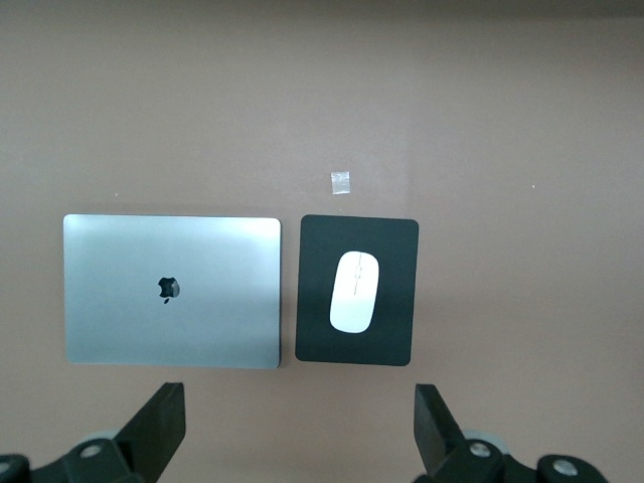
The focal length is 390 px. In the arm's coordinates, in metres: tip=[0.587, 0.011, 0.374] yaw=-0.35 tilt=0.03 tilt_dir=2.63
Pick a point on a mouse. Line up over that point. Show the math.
Mouse: pixel (358, 269)
Spot straight below the gripper: (326, 267)
Error right in the picture ≈ 0.044 m
Error up in the picture ≈ -0.002 m
Picture right, in the arm's axes = (cos(yaw), sin(yaw)) = (cos(-0.35), sin(-0.35)) = (0.939, -0.343)
Picture up, in the arm's axes = (-sin(yaw), cos(yaw)) = (0.343, 0.939)
Move = error right · picture right + error up · picture up = 0.044 · (0.939, -0.343) + (-0.002) · (0.343, 0.939) = (0.041, -0.017) m
Target = tip + move = (0.587, 0.011) + (0.041, -0.017) = (0.628, -0.006) m
Length of the move = √(0.041² + (-0.017)²) = 0.044 m
Lined up to begin with (within 0.02 m)? 0.044 ≥ 0.02, so no
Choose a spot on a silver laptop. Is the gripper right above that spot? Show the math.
Silver laptop: pixel (166, 291)
Spot straight below the gripper: (326, 267)
Error right in the picture ≈ -0.224 m
Error up in the picture ≈ -0.028 m
Picture right, in the arm's axes = (cos(yaw), sin(yaw)) = (cos(-0.35), sin(-0.35)) = (0.939, -0.343)
Picture up, in the arm's axes = (-sin(yaw), cos(yaw)) = (0.343, 0.939)
Move = error right · picture right + error up · picture up = -0.224 · (0.939, -0.343) + (-0.028) · (0.343, 0.939) = (-0.220, 0.051) m
Target = tip + move = (0.587, 0.011) + (-0.220, 0.051) = (0.367, 0.062) m
Length of the move = √((-0.220)² + 0.051²) = 0.226 m
Lined up (within 0.02 m)? 0.226 ≥ 0.02, so no
